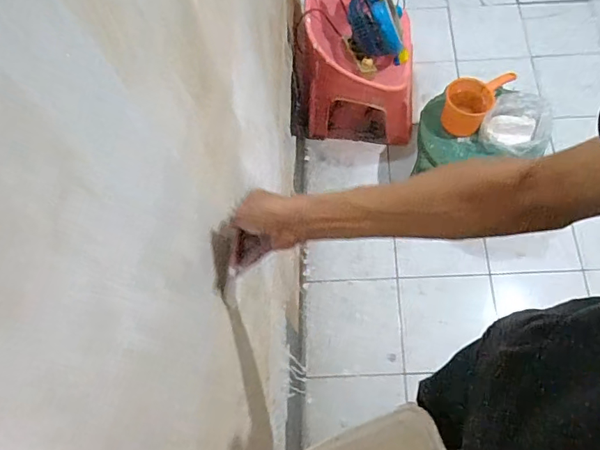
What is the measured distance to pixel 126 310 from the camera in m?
0.358

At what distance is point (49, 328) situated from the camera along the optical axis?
0.274 m

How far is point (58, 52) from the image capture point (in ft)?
0.966

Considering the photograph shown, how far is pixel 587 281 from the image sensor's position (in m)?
1.271

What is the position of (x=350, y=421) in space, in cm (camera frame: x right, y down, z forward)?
(14.7, 54.5, 125.1)

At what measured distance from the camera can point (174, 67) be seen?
471 millimetres

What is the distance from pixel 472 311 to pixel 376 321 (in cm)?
29.9

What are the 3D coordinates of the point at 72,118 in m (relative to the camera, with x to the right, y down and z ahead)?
(-0.140, -0.066, 0.304)

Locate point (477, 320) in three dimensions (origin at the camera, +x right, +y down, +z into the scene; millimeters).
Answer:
(547, 294, 1341)

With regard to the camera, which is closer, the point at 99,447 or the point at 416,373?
the point at 99,447

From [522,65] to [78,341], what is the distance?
178.1 cm

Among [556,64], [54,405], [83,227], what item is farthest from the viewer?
[556,64]

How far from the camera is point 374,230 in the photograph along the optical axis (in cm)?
48.6

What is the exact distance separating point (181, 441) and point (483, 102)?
1169mm

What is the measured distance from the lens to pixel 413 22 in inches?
70.91

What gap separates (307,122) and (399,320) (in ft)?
2.347

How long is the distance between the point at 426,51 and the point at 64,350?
6.145ft

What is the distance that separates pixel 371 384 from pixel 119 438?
1.053m

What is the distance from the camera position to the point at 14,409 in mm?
241

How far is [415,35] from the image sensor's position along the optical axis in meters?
1.823

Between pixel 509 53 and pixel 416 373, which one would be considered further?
pixel 509 53

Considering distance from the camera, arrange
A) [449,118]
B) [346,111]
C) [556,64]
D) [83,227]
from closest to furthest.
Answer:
[83,227]
[449,118]
[346,111]
[556,64]

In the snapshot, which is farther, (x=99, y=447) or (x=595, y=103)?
(x=595, y=103)
